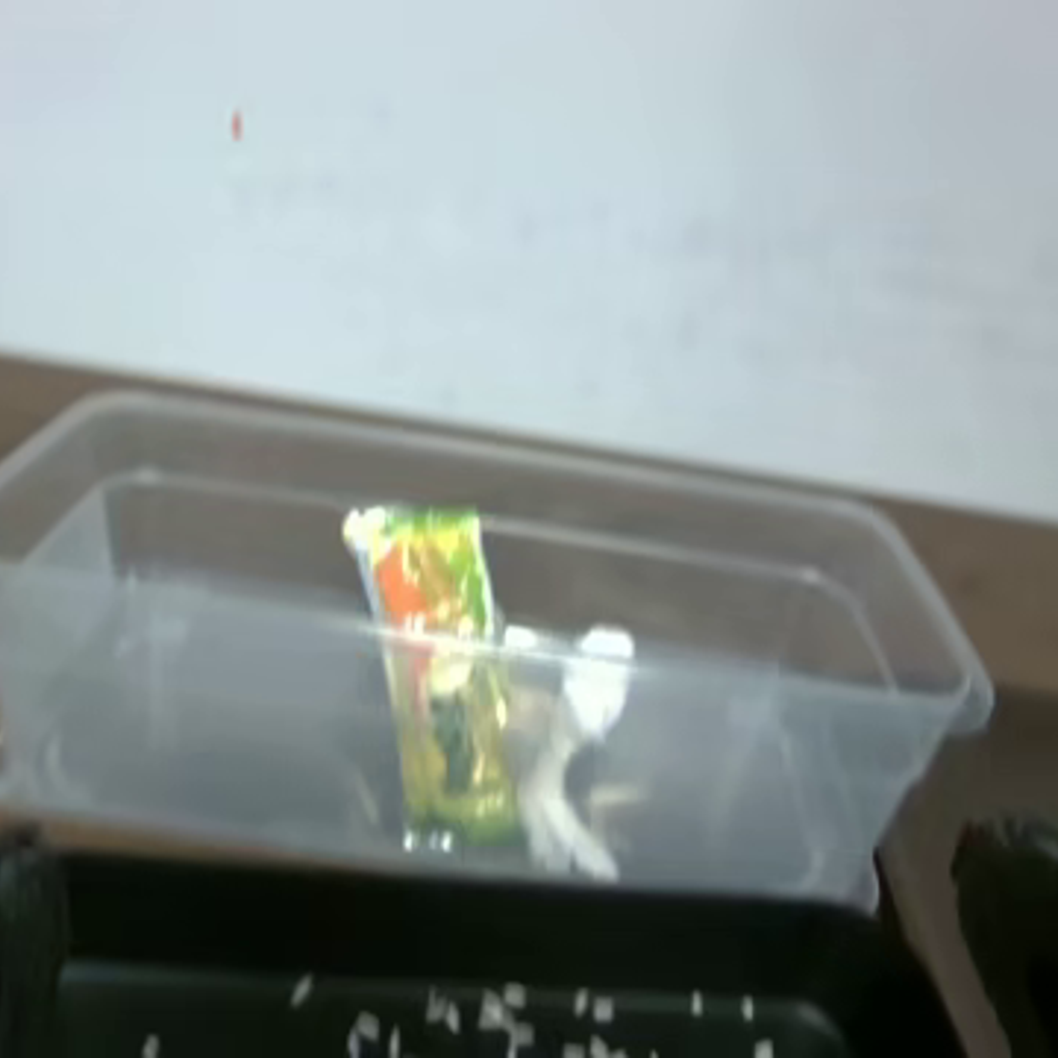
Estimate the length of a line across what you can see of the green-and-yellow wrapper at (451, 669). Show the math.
Actual size ≈ 3.2 cm
Edge pixels: (390, 682), (497, 660)
Size in the image = √((497 − 390)² + (682 − 660)²) = 109 px
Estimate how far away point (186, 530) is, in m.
0.403
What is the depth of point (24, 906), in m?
0.091
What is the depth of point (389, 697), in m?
0.280
